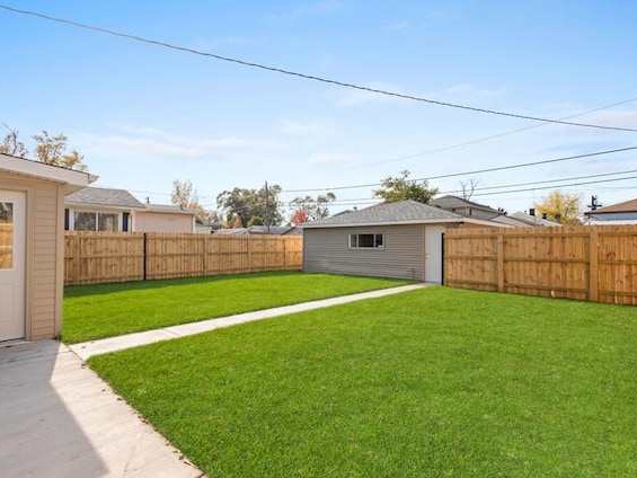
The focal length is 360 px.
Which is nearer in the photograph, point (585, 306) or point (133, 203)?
point (585, 306)

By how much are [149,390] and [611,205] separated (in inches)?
1782

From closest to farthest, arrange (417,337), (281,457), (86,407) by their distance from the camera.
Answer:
(281,457)
(86,407)
(417,337)

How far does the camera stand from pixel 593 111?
15227 mm

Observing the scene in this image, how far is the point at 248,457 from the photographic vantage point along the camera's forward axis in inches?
98.4

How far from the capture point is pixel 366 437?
2766mm

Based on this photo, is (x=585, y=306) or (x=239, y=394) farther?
(x=585, y=306)

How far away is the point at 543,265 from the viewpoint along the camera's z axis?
10.0 meters

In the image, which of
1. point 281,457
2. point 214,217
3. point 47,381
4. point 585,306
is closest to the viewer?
point 281,457

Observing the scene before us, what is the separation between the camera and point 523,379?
3.99m

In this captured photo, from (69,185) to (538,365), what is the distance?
23.2 feet

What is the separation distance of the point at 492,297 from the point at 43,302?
9782 mm

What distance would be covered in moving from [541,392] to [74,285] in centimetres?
1251

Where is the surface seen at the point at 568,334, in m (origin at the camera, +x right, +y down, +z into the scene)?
(3.98, 1.52, 5.93)

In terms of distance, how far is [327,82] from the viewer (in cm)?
875

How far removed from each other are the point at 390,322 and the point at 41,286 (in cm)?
564

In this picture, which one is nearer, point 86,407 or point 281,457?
point 281,457

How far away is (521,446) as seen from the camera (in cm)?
268

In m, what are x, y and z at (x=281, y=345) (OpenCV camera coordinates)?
(-0.53, 1.50, 5.12)

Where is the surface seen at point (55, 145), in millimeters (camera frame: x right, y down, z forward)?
(-17581, -6218, 23875)

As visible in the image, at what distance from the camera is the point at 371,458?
251cm

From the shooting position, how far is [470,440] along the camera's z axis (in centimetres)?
276

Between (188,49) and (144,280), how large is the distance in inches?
336
